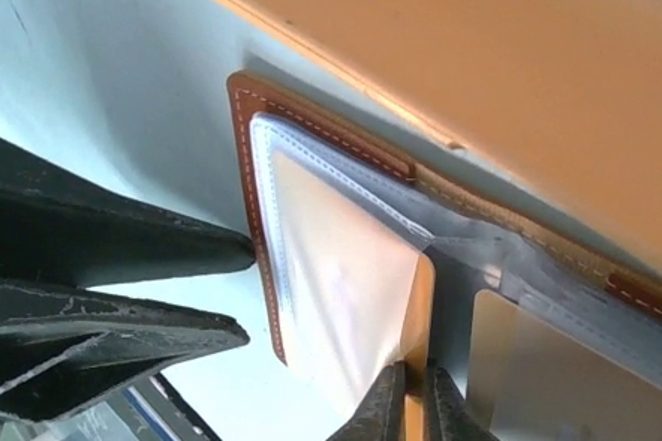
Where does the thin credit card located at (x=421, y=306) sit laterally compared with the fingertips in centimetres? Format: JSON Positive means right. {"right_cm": 0.2}
